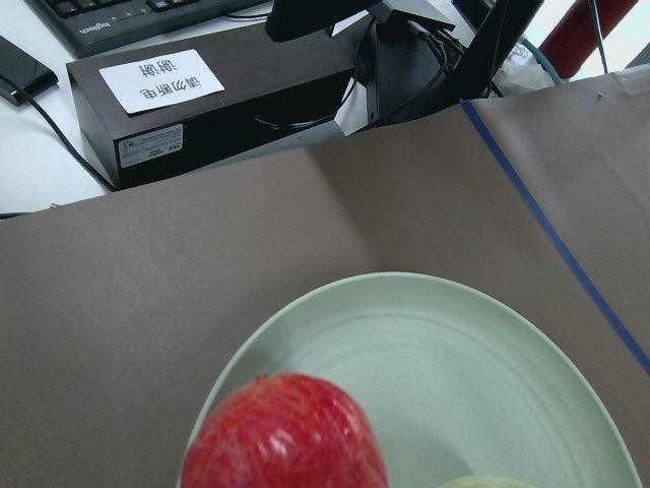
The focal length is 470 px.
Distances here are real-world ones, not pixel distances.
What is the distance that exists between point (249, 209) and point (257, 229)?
0.014 metres

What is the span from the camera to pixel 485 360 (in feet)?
0.880

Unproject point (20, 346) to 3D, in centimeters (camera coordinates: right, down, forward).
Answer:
(-14.3, 4.9, 21.9)

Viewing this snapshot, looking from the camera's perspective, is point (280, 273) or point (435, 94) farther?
point (435, 94)

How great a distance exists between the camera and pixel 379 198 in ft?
1.063

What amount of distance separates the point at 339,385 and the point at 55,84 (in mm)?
365

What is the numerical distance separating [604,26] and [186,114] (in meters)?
0.521

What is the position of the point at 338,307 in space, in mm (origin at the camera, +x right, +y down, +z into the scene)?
(7, 35, 251)

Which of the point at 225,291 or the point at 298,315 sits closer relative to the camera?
the point at 298,315

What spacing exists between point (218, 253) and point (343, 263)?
0.248ft

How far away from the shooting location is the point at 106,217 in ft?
0.859

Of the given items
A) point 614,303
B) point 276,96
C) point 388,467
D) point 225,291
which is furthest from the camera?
point 276,96

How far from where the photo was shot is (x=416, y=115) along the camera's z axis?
47.1 cm

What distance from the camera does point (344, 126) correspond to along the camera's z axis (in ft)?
1.607

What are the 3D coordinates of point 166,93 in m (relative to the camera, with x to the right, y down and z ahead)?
(-0.122, -0.114, 0.358)

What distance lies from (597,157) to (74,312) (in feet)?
1.402

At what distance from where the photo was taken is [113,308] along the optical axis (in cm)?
23.9

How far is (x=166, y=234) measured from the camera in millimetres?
267

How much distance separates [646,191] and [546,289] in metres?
0.176

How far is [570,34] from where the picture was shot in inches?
22.93

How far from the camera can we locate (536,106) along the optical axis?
0.431 m

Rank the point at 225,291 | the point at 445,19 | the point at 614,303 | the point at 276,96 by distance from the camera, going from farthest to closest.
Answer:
the point at 445,19 → the point at 276,96 → the point at 614,303 → the point at 225,291

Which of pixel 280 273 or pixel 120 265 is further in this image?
pixel 280 273
